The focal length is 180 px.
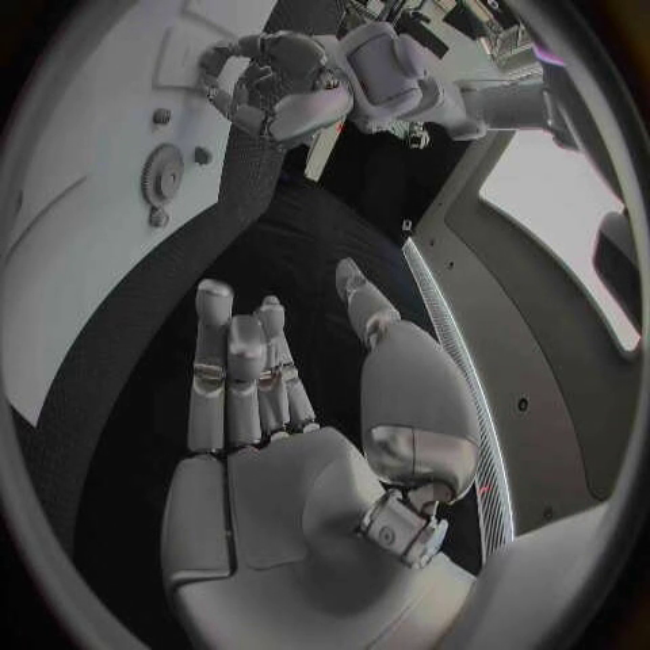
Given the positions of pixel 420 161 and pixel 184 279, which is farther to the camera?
pixel 420 161

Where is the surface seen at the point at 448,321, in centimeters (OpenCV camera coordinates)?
(109.9, -1.6, 133.6)

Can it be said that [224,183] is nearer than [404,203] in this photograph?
Yes

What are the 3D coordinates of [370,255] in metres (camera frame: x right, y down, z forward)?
(0.477, -0.521, 1.651)

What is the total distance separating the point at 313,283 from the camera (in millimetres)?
1055

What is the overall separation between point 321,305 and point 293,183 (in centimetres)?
141.4

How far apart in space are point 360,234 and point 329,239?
0.560 meters

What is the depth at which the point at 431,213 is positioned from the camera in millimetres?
1897

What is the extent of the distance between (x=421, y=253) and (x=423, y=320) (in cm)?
85.9

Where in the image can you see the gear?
(161, 169)

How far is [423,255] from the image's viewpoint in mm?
1924

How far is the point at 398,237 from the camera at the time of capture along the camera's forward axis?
7.619 feet

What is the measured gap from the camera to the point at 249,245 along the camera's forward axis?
974mm

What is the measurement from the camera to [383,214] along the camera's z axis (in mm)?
2176

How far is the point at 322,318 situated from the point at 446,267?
1404mm

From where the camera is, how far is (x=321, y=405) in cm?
70.7

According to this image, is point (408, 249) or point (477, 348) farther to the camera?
point (408, 249)

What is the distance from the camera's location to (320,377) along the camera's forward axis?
77.1 cm
